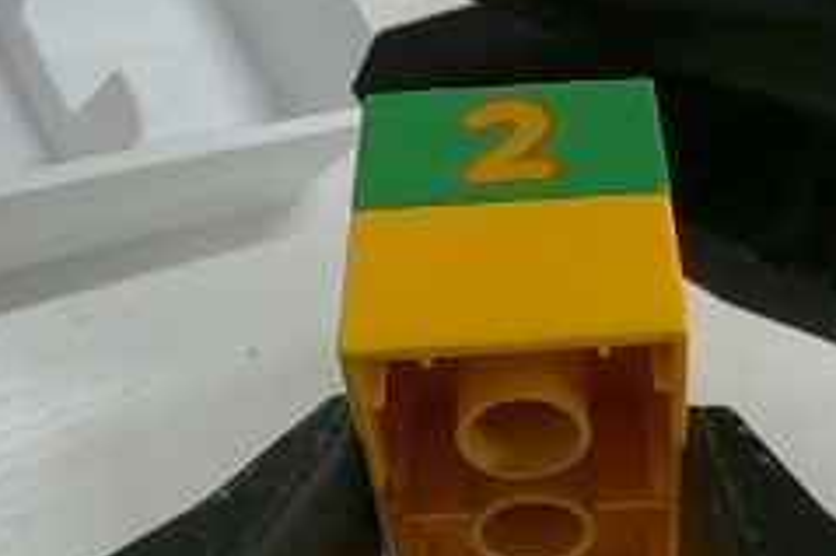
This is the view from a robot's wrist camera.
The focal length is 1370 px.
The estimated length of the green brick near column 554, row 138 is 2.9 centimeters.
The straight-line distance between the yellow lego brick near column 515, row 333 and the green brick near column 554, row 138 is 2.4 centimeters.
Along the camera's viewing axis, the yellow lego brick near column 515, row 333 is 11.9 centimeters out.
